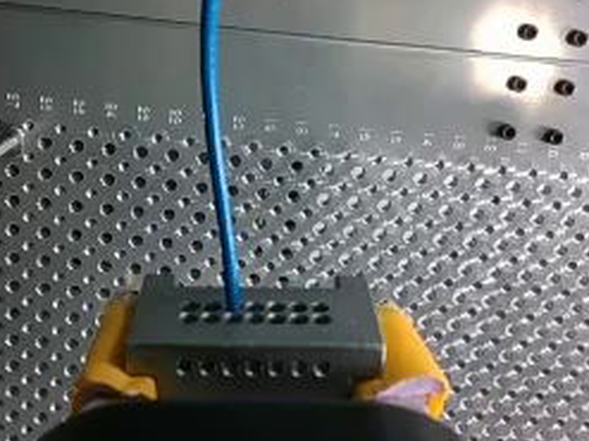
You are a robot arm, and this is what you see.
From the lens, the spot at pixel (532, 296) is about 499 millimeters away.
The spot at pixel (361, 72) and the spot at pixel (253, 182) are 95 millimeters apart.
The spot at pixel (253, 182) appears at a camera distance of 460 millimeters.
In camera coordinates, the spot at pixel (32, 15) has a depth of 419 millimeters.
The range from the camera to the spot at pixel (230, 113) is 446 millimeters.
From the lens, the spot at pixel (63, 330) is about 486 millimeters away.
